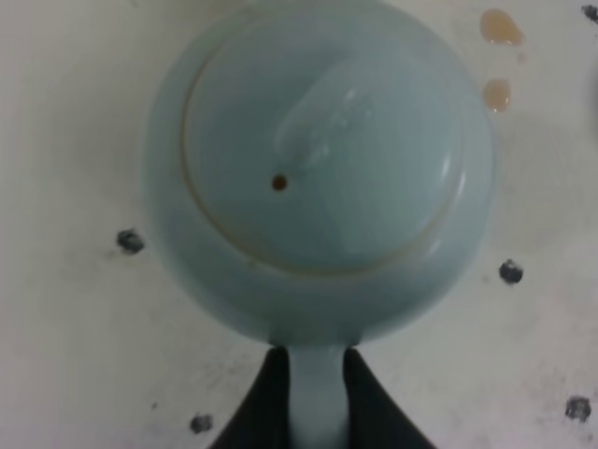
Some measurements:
Query: How far away from the viewer does point (580, 371) sit in inches?
Result: 9.3
Query: Point (37, 403) — depth in inches?
Result: 9.1
Query: I need to know if point (585, 279) is closer than 4.1 in to the camera.
Result: No.
Query: How far does point (550, 171) lie from the point of view of this shot in inches?
Result: 9.5
Query: Where along the depth axis is point (443, 349), counting from the camera in inches?
Result: 9.3
